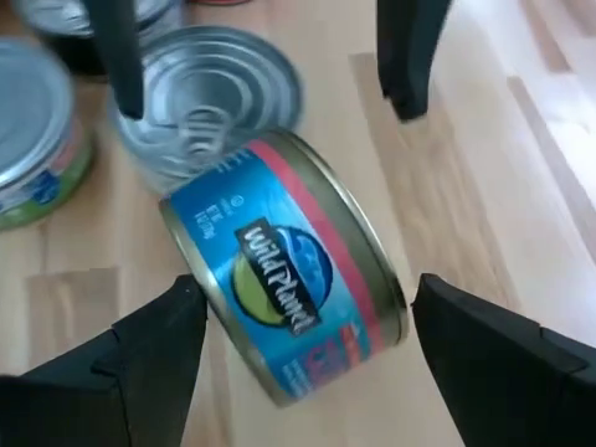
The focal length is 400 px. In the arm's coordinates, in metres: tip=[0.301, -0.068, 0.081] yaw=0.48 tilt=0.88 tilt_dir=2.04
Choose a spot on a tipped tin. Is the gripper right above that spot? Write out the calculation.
Tipped tin: pixel (287, 268)
Where the gripper would land: (308, 297)
Gap right in the image ≈ -0.007 m
Gap up in the image ≈ 0.002 m
Image right, in the arm's axes = (cos(yaw), sin(yaw)) = (cos(0.48), sin(0.48)) = (0.887, 0.462)
Image up, in the arm's axes = (-sin(yaw), cos(yaw)) = (-0.462, 0.887)
Move = gap right · image right + gap up · image up = -0.007 · (0.887, 0.462) + 0.002 · (-0.462, 0.887) = (-0.007, -0.001) m
Goal = tip + move = (0.301, -0.068) + (-0.007, -0.001) = (0.294, -0.069) m
Length of the move = √((-0.007)² + (-0.001)²) = 0.007 m
Lined up (within 0.02 m)? 0.007 < 0.02, so yes
